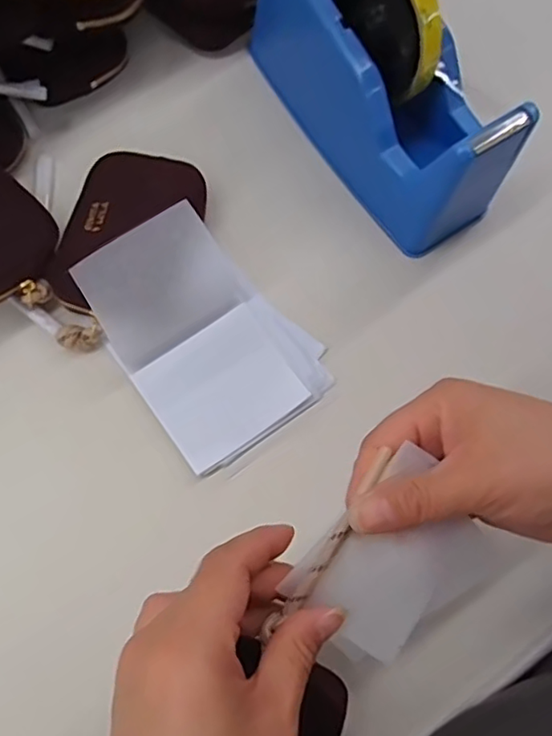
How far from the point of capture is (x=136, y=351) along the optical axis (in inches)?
13.83

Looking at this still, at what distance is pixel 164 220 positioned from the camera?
1.166 ft

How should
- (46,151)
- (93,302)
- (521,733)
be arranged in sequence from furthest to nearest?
(46,151) > (93,302) > (521,733)

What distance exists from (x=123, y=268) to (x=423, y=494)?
0.22m

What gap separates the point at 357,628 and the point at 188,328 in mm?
206

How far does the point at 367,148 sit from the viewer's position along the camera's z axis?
0.38 metres

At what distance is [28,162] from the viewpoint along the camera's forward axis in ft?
1.31

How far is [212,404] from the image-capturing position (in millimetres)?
365

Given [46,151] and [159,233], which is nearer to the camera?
[159,233]

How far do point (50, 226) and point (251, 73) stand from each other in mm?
190

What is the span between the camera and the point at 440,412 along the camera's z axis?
0.26 metres

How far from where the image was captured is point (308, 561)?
24.2cm

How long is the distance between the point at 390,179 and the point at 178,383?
187mm

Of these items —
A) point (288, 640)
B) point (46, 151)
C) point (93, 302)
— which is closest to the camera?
point (288, 640)

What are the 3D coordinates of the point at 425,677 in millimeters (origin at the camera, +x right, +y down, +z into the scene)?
(92, 192, 348)

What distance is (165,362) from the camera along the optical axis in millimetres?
367

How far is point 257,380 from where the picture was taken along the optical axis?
37.0cm

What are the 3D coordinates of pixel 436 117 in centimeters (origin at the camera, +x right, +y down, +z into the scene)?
(10.4, -16.3, 39.6)

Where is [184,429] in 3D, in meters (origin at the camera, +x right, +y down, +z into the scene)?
(-0.059, 0.040, 0.356)

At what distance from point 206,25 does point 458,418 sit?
33.5 centimetres

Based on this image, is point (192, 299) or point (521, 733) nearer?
point (521, 733)

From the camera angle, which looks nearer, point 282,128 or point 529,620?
point 529,620

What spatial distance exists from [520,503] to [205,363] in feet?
0.68
